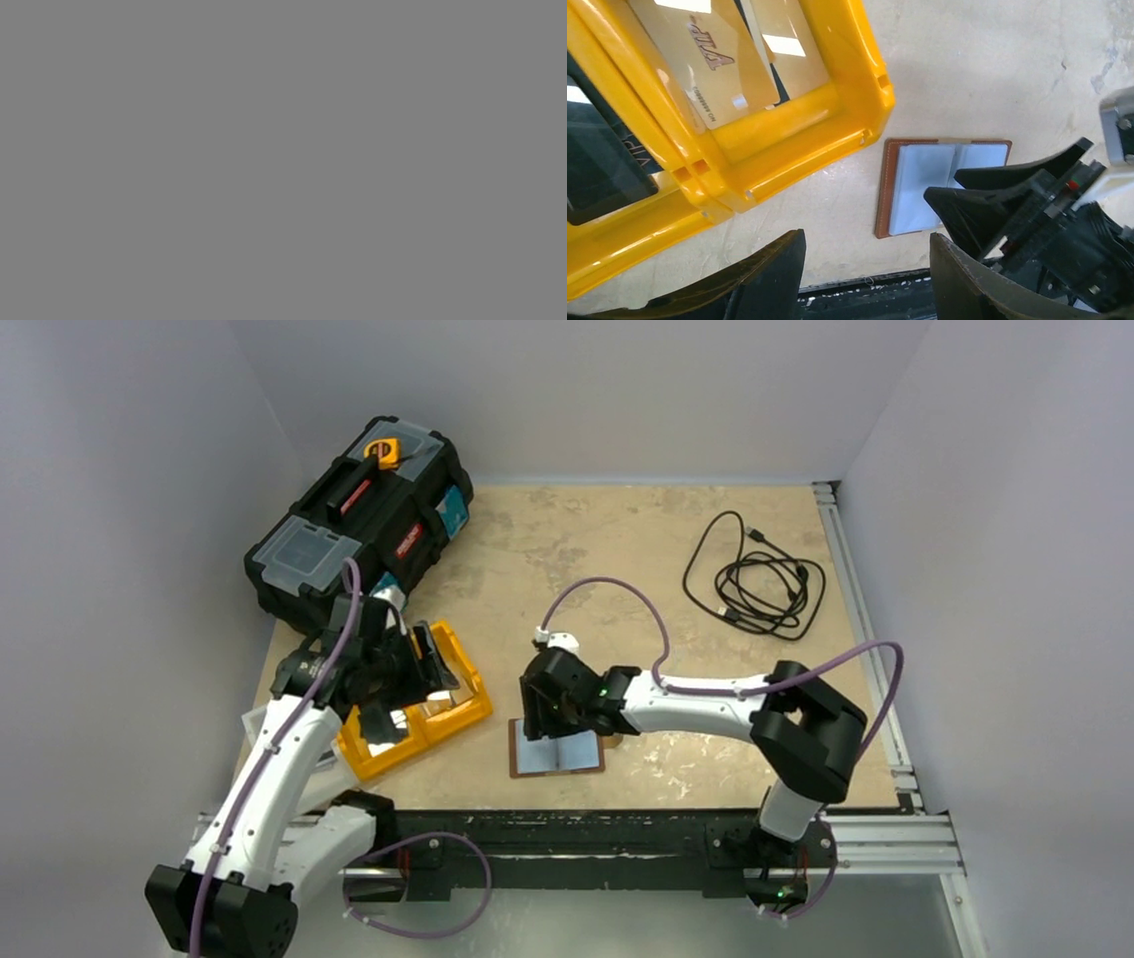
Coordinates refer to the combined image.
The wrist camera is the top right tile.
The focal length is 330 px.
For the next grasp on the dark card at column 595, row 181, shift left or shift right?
left
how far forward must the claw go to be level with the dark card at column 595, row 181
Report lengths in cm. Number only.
5.7
